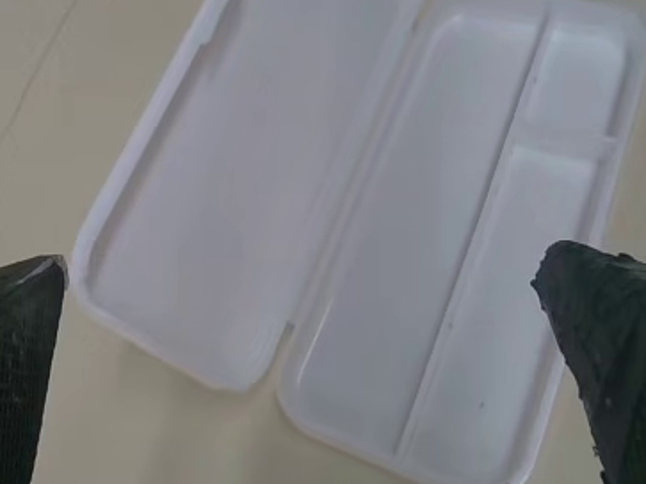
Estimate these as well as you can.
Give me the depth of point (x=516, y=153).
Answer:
0.285 m.
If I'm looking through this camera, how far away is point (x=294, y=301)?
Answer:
0.274 m.
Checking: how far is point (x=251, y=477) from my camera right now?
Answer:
0.253 m.
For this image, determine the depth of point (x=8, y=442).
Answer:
0.074 m.
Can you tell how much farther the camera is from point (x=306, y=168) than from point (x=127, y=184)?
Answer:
0.074 m.
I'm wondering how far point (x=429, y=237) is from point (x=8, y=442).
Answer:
0.216 m.
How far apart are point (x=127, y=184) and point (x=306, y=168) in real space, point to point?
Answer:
0.091 m.
